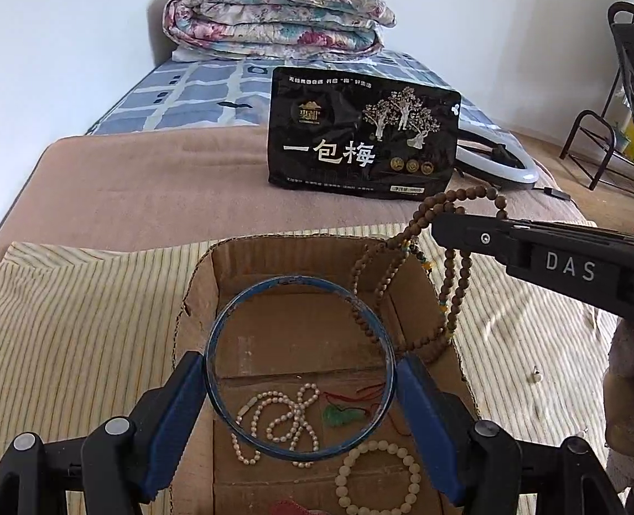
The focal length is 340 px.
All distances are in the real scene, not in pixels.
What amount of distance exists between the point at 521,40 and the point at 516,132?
0.608 m

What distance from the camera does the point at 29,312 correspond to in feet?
0.790

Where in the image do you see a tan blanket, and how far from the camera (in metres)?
(165, 182), 0.411 metres

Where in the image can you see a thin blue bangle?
(297, 282)

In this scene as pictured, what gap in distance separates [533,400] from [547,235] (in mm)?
244

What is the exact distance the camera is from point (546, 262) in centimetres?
9.3

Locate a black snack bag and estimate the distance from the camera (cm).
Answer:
[362, 135], 39.8 cm

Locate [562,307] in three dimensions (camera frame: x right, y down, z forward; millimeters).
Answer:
(302, 57, 334)

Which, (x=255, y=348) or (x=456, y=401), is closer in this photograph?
(x=456, y=401)

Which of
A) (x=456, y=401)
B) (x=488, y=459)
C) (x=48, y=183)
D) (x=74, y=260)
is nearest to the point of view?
(x=488, y=459)

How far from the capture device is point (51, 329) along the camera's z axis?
235mm

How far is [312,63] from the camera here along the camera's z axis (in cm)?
97.3

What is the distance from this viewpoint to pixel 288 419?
222 mm

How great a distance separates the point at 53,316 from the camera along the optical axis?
9.62 inches

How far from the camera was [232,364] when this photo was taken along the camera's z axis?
0.244 m

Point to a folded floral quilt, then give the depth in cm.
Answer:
(275,14), 87.9 cm

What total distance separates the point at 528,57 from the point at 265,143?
184.1cm

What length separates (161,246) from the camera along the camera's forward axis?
330 millimetres

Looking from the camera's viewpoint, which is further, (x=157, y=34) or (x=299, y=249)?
(x=157, y=34)

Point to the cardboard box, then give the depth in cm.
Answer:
(198,299), 23.4 cm

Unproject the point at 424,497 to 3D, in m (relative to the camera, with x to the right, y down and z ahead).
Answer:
(0.078, 0.165, 0.185)

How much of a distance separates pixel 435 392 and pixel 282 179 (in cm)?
36.8

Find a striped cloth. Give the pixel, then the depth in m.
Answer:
(65, 342), 0.231 m
